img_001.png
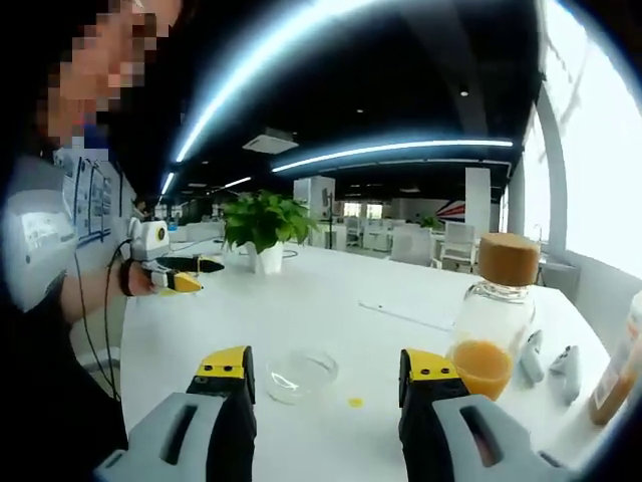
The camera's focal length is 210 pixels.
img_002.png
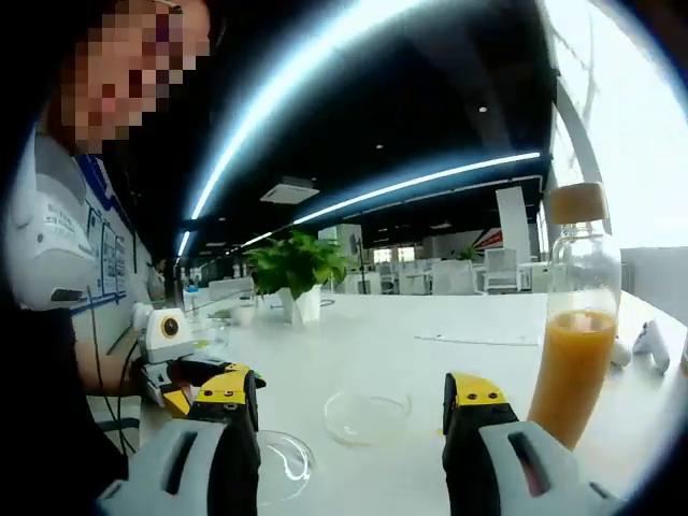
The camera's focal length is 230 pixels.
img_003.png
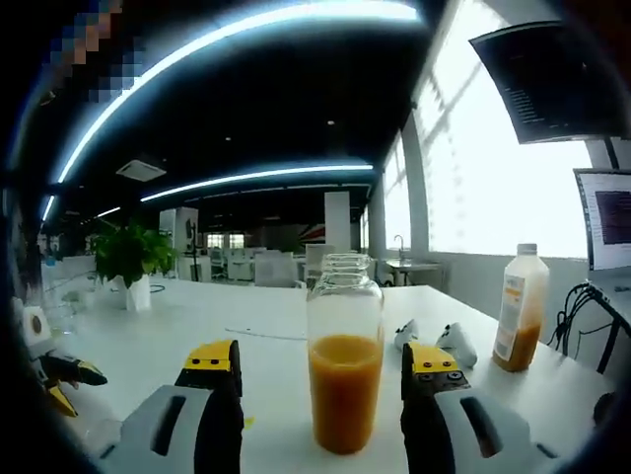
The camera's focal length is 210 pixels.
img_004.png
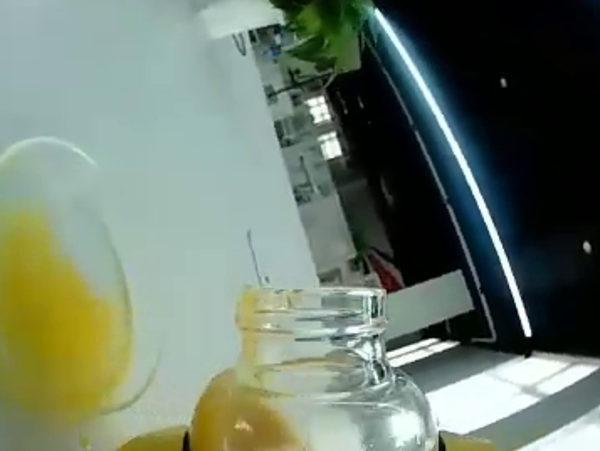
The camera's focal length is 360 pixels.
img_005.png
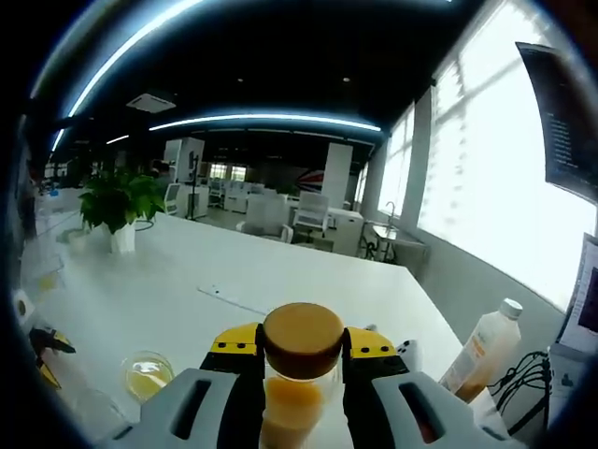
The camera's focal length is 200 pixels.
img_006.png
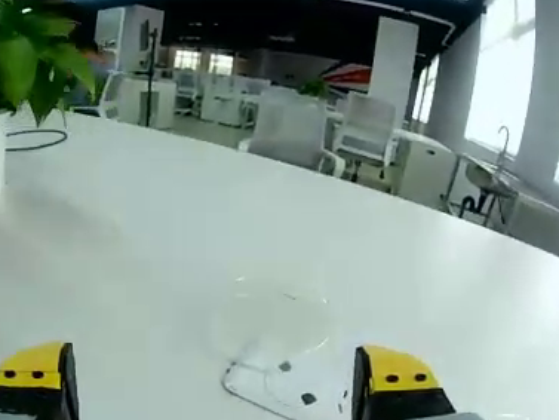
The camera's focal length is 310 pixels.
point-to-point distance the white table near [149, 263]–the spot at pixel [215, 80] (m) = 4.38
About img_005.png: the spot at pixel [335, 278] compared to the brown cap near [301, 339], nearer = brown cap near [301, 339]
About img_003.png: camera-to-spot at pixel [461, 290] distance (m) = 1.26
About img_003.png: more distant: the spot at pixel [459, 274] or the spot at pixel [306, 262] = spot at pixel [306, 262]
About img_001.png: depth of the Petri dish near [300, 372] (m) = 0.28
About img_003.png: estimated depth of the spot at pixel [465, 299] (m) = 1.19
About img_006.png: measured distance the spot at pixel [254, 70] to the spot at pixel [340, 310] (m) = 4.94
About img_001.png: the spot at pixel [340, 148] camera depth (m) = 4.36
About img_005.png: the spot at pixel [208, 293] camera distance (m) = 0.46
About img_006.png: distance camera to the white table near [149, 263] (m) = 0.29
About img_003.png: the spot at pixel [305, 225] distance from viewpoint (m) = 5.21
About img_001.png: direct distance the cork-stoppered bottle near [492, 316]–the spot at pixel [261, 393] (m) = 0.28
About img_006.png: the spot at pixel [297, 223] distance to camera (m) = 0.46
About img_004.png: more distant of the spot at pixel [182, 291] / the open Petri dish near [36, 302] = spot at pixel [182, 291]
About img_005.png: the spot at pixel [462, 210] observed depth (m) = 1.07
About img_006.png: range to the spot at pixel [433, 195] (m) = 2.46
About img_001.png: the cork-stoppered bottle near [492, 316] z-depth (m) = 0.11
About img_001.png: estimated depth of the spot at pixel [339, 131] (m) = 3.61
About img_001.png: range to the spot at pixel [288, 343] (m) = 0.36
